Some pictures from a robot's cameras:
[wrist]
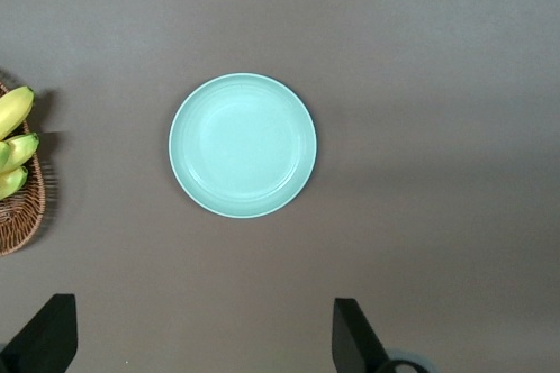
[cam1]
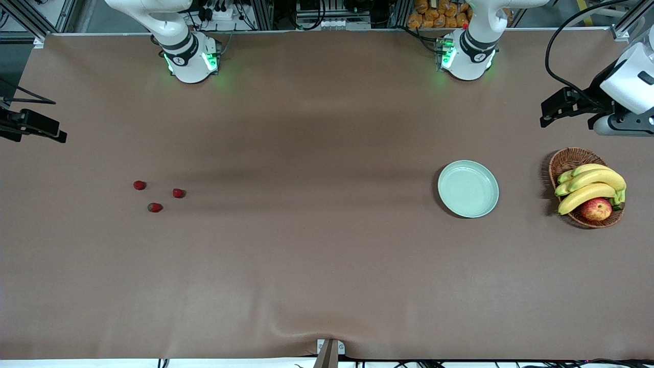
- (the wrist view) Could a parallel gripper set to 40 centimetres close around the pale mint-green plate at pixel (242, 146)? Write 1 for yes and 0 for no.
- 1
